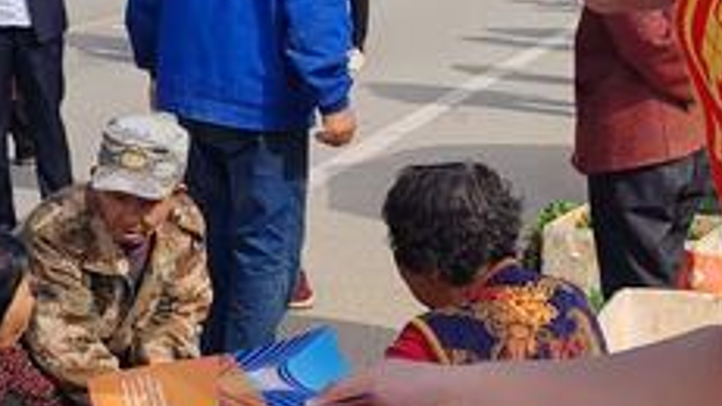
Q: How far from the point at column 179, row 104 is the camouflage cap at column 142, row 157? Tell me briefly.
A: It comes to 0.8 ft.
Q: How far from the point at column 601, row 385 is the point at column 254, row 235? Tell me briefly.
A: It comes to 7.2 ft.
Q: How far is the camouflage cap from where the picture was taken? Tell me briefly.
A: I'd estimate 12.2 ft.
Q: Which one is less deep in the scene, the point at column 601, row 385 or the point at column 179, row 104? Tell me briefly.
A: Looks like the point at column 601, row 385.
